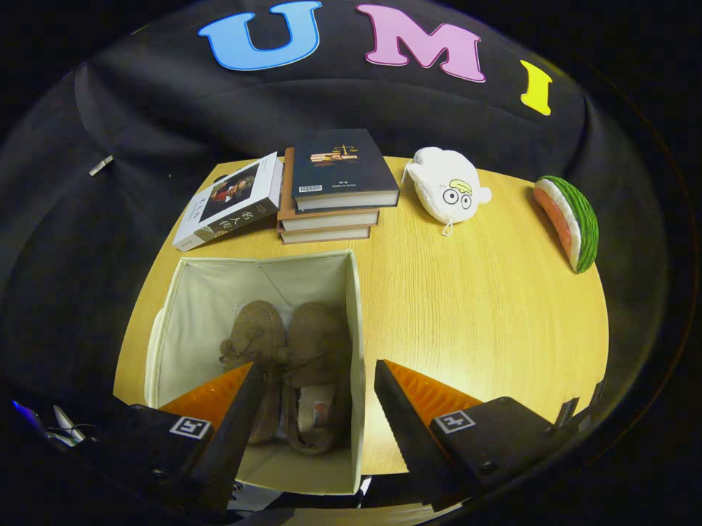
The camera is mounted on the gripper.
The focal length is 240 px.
(1) Has the white plush near 448,187 got more than 210 millimetres of space between it and the camera? Answer yes or no.
Solution: Yes
(2) Compute the depth of the surface at 205,117 in camera coordinates. In millimetres, please. Just the number.
Solution: 473
(3) Verify: the surface at 371,212 has smaller depth from the camera than the surface at 295,275. Answer yes or no.
Solution: No
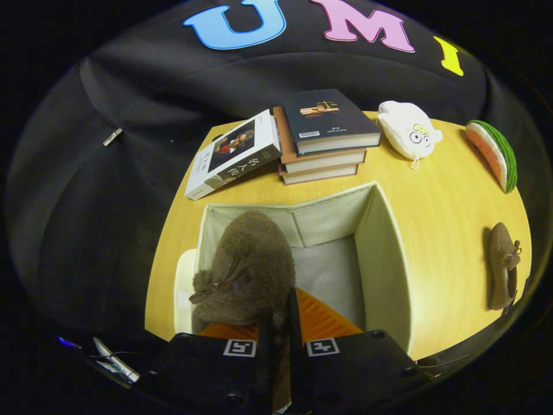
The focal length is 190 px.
(4) Has the yellow wooden table near 443,201 got more than 100 millimetres of space between it and the camera? Answer yes or no.
Solution: Yes
(5) Compute the depth of the open cream storage box near 383,259 in camera coordinates. In millimetres, please. Just the number.
Solution: 176
(6) Verify: the surface at 330,325 has smaller depth from the camera than the white plush toy near 408,135. Answer yes or no.
Solution: Yes
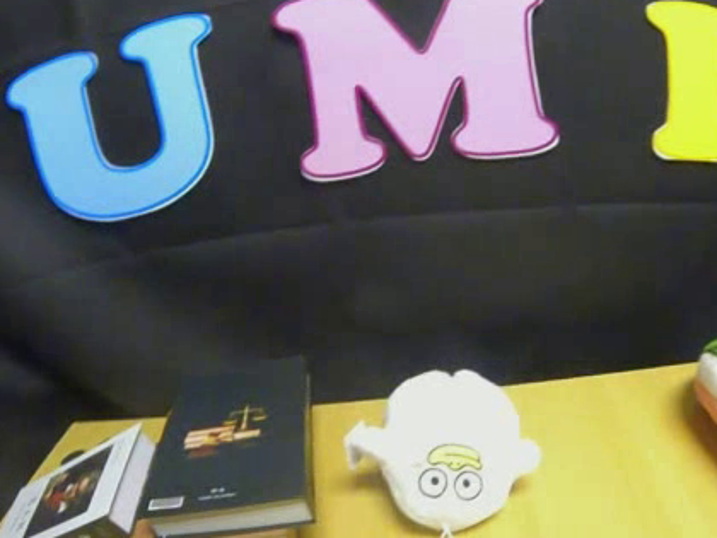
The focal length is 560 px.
(7) Has the top book near 227,436 got more than 220 millimetres of space between it and the camera? Answer yes or no.
Solution: Yes
(8) Compute the depth of the surface at 19,248 in camera coordinates. In millimetres, please. Just the number.
Solution: 768
(9) Verify: the surface at 378,369 has smaller depth from the camera than the surface at 482,400. Answer yes or no.
Solution: No
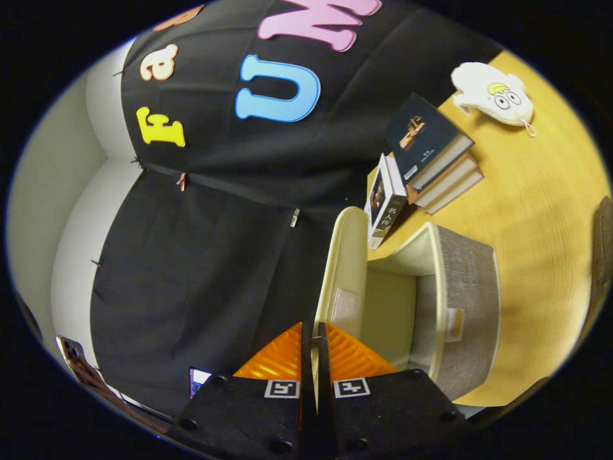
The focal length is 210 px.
(10) Has the storage box near 465,300 got more than 300 millimetres of space between it and the camera? Answer yes or no.
Solution: No
(11) Compute the depth of the surface at 413,356 in camera coordinates. In millimetres, please. Just the number.
Solution: 288
(12) Verify: the surface at 310,140 has smaller depth from the camera than the surface at 465,174. Answer yes or no.
Solution: No
